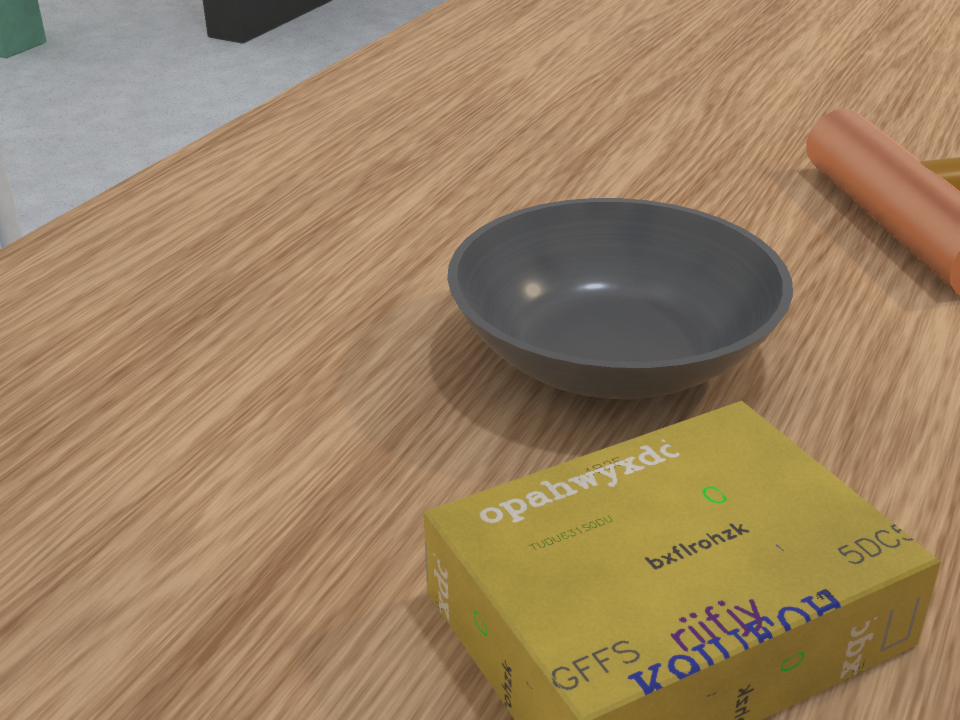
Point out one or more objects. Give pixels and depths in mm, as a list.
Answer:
- box (676, 578): 254 mm

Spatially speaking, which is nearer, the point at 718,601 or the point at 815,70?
the point at 718,601

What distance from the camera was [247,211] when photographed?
46.7cm

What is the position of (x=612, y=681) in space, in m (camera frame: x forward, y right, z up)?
(0.231, 0.026, -0.063)

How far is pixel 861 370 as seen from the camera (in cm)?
37.0

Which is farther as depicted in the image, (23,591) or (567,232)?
(567,232)

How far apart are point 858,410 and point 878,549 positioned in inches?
3.85

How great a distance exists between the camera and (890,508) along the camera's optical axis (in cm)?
31.5

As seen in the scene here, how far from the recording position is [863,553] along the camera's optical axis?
260 mm

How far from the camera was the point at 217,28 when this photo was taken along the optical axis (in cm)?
284.0

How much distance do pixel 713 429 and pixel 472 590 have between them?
0.08 meters

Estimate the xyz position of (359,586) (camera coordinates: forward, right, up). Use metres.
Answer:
(0.292, -0.030, -0.056)

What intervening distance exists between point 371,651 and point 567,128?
31.9 cm

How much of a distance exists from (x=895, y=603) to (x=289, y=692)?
5.36 inches

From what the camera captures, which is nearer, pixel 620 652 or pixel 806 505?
pixel 620 652

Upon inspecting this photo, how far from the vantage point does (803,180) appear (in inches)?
19.14

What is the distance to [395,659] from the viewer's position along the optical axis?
272 millimetres

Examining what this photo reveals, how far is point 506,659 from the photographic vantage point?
25.1 cm
